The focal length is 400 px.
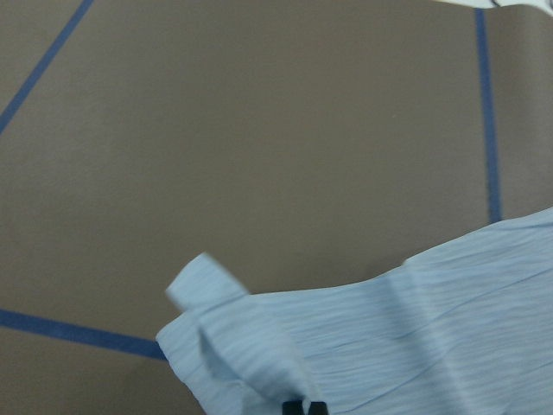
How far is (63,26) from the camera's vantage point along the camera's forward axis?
381 millimetres

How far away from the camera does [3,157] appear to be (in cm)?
30.7

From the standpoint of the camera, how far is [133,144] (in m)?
0.319

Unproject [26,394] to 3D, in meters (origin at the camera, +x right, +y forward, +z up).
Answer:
(-0.144, 0.229, -0.106)

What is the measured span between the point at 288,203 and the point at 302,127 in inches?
2.95

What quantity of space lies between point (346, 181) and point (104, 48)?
253mm

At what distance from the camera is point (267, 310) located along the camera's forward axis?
0.855 ft

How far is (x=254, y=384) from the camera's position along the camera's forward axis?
183 mm

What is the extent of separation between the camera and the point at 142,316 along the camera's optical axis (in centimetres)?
25.5

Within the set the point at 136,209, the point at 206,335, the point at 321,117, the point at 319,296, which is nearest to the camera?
the point at 206,335

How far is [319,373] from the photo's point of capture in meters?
0.244

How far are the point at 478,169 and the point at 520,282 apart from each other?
0.311 ft

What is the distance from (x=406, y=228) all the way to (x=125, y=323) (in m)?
0.204

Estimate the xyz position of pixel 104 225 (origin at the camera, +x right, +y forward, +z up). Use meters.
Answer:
(-0.122, 0.285, -0.011)

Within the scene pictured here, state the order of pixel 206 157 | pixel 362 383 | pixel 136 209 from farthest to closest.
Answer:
pixel 206 157 > pixel 136 209 > pixel 362 383

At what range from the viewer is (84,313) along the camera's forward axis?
0.255m

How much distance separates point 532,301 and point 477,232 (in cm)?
5.8

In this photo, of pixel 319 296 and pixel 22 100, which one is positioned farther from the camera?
pixel 22 100

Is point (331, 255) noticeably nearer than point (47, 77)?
Yes

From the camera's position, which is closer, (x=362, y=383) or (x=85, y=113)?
(x=362, y=383)

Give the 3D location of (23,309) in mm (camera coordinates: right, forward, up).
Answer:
(-160, 254, -63)

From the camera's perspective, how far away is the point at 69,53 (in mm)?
365

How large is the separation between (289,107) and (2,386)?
0.919 ft
